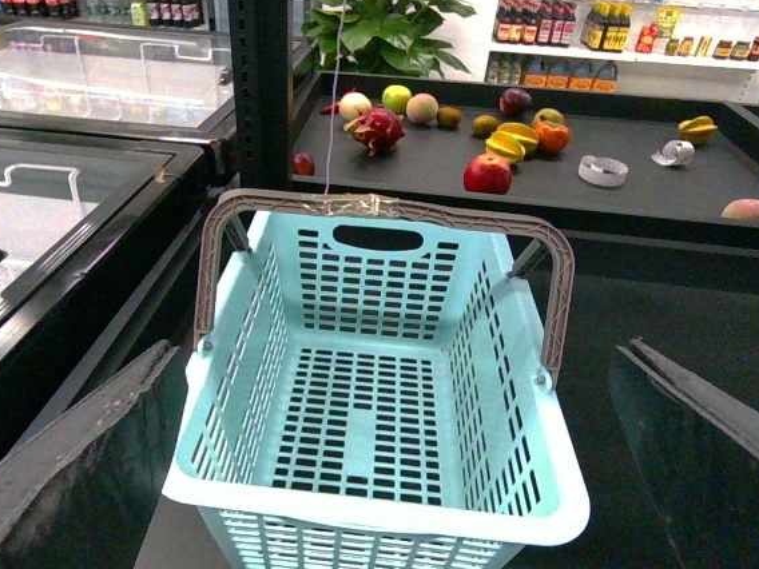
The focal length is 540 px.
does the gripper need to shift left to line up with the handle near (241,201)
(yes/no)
Yes
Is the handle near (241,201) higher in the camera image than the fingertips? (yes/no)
Yes
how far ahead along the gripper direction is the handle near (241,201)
303 millimetres
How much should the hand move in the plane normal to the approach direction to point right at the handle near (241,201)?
89 millimetres to the left, 104 millimetres down
